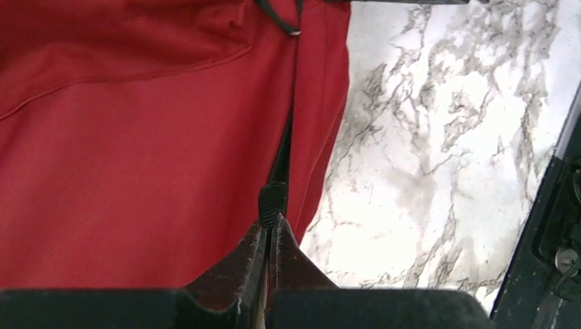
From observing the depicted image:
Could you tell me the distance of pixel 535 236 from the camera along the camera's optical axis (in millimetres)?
361

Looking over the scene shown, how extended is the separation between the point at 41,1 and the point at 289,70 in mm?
155

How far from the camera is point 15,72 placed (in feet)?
0.744

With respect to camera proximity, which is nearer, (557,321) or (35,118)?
(35,118)

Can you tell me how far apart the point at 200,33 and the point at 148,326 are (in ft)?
0.812

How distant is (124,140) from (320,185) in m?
0.148

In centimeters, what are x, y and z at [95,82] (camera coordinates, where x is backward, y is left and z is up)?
(-24.4, 13.1, 5.5)

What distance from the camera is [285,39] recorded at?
26.6 centimetres

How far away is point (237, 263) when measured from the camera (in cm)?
9.4

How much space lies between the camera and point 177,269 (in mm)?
232

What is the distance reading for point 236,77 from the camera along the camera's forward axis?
26.1cm

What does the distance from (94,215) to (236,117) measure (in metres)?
0.112

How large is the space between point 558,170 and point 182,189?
1.271 ft

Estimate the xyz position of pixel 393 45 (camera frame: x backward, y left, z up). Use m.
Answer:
(-0.354, -0.099, 0.114)

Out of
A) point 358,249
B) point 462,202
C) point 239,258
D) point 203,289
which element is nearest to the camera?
point 203,289

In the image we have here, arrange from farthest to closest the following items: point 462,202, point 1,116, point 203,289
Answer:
1. point 462,202
2. point 1,116
3. point 203,289

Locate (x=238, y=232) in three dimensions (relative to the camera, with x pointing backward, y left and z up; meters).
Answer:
(-0.248, 0.036, -0.047)

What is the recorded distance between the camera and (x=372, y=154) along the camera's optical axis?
1.069ft

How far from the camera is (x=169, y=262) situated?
0.759 feet

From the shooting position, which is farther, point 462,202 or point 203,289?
point 462,202

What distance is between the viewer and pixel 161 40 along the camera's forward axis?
24.2 cm

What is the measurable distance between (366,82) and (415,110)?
0.180ft

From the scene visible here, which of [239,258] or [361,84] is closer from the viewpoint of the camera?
[239,258]
